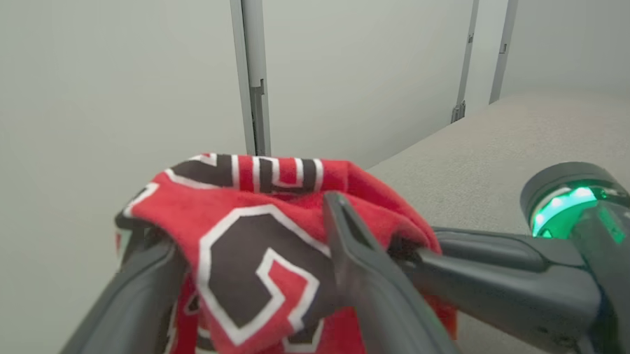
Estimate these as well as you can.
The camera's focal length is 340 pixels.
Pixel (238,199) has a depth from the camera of 101 millimetres.
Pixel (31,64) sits 416 millimetres from the camera.
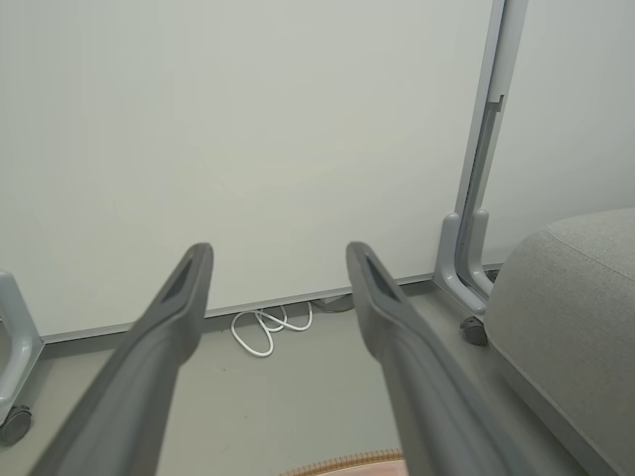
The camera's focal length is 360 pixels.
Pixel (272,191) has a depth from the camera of 697 millimetres.
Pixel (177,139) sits 601 millimetres from the camera.
